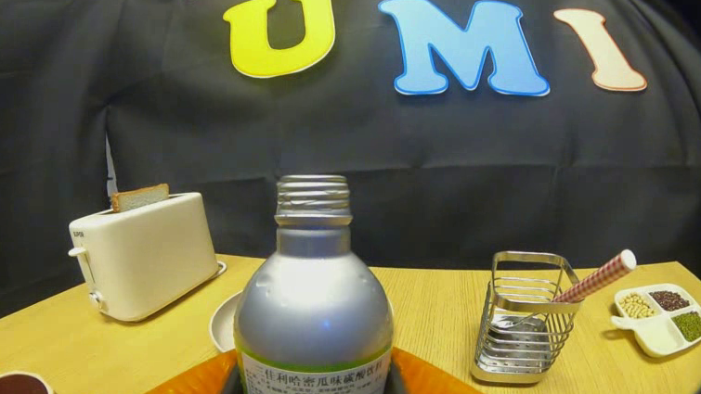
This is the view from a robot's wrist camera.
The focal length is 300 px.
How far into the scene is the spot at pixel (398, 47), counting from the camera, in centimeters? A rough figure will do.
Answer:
Approx. 52 centimeters
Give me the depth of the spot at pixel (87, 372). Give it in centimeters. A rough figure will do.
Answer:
Approx. 17 centimeters
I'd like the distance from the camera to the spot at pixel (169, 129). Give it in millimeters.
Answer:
Approx. 672 millimeters
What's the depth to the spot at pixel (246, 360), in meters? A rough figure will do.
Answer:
Approx. 0.09 meters
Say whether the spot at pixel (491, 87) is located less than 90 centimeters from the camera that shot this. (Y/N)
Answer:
Y
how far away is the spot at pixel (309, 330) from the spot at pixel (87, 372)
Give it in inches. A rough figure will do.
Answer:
Approx. 13 inches
